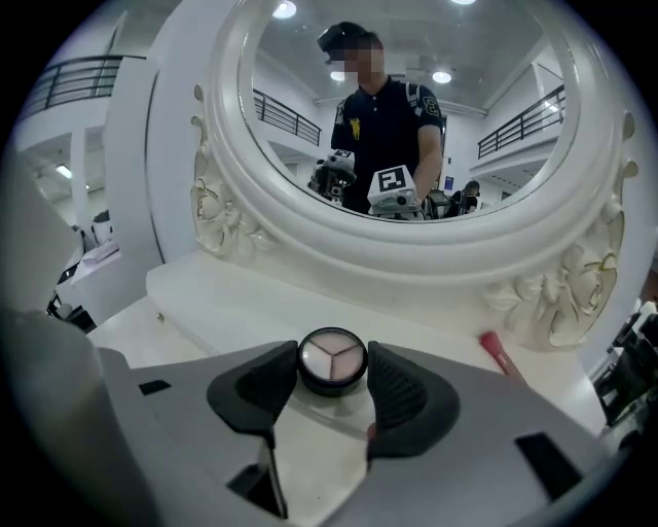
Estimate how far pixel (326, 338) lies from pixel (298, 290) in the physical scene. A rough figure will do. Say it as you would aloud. Nine centimetres.
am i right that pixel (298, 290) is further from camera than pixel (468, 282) Yes.
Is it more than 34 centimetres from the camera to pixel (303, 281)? No.
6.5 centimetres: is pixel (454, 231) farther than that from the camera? Yes.
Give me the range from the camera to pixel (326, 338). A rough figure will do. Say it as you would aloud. Eleven centimetres.
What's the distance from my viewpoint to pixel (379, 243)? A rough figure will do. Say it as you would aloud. Twelve centimetres.
